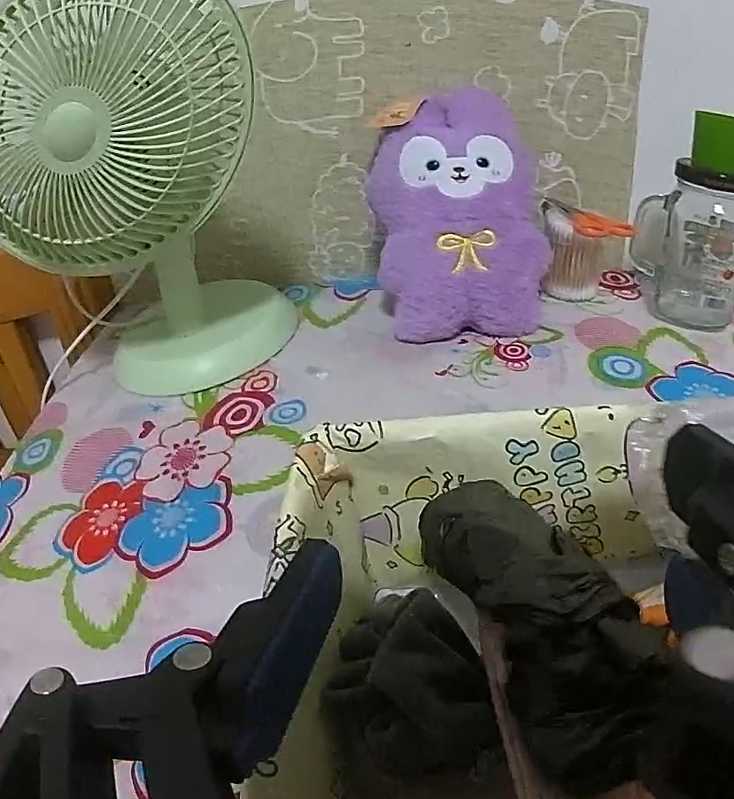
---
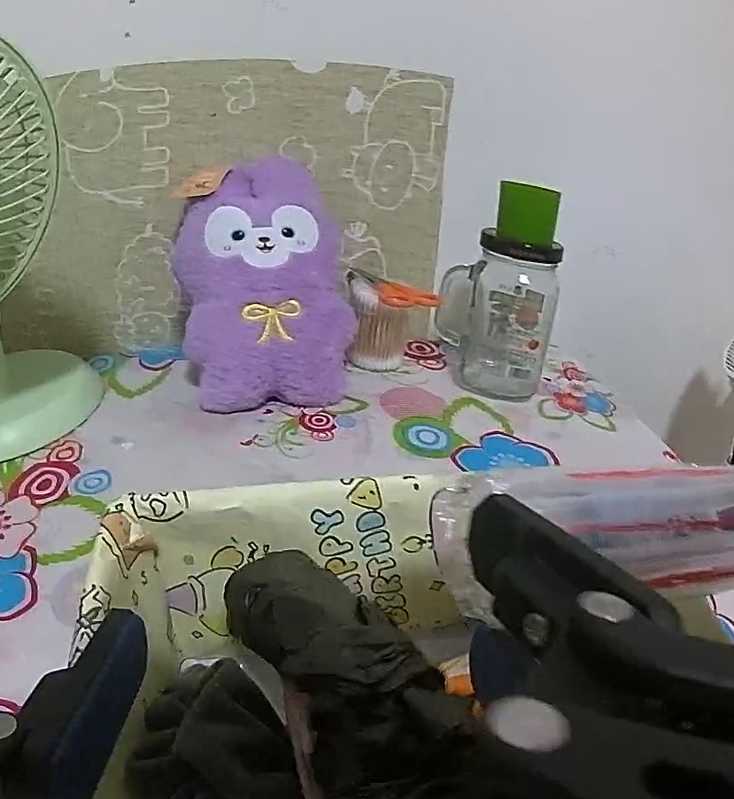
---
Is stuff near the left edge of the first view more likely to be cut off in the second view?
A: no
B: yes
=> B
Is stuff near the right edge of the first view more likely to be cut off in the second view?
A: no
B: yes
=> A
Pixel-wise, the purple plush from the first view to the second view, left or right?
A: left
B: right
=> A
